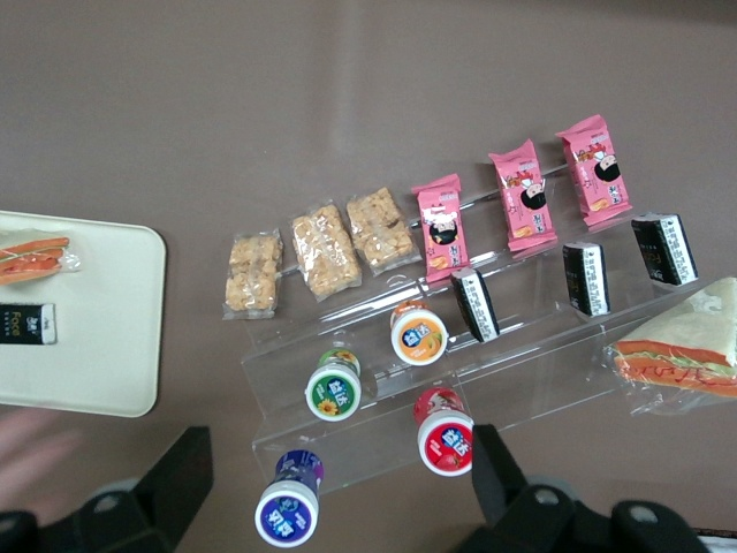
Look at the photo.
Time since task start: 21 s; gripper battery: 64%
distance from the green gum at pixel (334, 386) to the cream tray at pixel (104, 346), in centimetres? 37.4
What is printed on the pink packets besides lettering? The pink packets have a cartoon character with black hair printed on them.
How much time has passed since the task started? It has been 21 seconds since the task started.
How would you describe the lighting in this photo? Fairly dim and soft, with faint shadows
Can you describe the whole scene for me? Various packaged snacks and small containers with coloured labels are arranged on and around a clear stepped stand on a grey-brown surface. A pale tray on the left holds a wrapped sandwich and a black packet, and another wrapped sandwich sits on the right. Dark gripper parts show along the bottom edge.
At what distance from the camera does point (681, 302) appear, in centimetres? 49.2
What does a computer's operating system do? It manages the computer's hardware and lets other programs run on it.
